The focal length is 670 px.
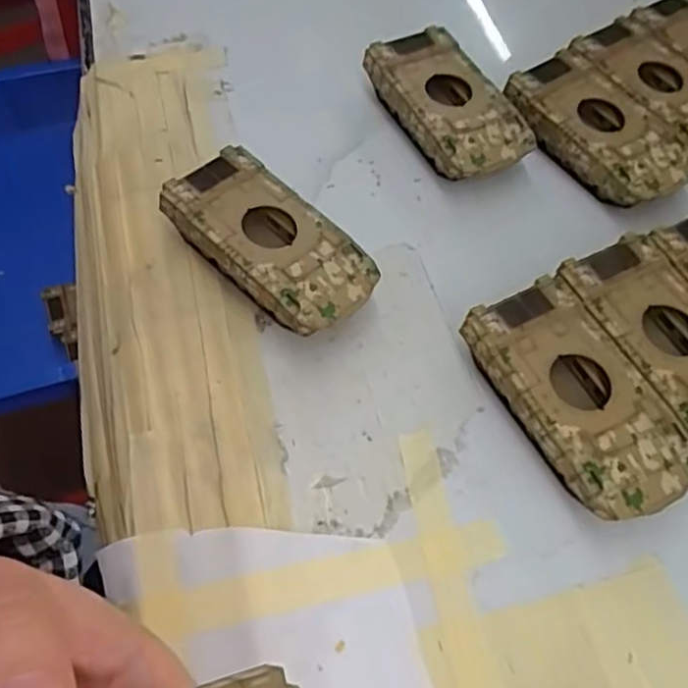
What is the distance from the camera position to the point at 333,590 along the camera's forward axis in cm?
25.0

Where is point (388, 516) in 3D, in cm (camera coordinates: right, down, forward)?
(1.6, 6.7, 26.7)

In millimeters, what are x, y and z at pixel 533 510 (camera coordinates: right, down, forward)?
(73, 65, 277)

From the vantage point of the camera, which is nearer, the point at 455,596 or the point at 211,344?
the point at 455,596

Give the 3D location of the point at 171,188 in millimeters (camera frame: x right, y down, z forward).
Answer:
(-76, -68, 284)

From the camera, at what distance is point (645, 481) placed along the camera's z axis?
266mm

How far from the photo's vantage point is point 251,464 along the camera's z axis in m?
0.265

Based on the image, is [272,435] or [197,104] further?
[197,104]

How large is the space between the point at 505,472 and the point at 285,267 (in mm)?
123

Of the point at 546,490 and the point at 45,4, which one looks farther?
the point at 45,4

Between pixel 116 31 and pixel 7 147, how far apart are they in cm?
38.9

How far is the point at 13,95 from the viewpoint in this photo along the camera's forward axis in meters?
0.647

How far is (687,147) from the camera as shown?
14.00 inches

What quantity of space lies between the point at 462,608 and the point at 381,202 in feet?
0.621

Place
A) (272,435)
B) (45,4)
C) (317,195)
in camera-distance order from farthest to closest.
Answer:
(45,4) > (317,195) > (272,435)

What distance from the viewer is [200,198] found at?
0.288 m

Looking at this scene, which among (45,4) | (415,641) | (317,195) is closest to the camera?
(415,641)

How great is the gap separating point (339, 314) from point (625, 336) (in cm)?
11.9

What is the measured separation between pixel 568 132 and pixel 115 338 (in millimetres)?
246

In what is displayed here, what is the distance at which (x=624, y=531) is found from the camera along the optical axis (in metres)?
0.276

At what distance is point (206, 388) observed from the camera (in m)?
0.271

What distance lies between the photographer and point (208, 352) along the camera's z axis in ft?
0.921

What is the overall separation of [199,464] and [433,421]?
3.87 inches
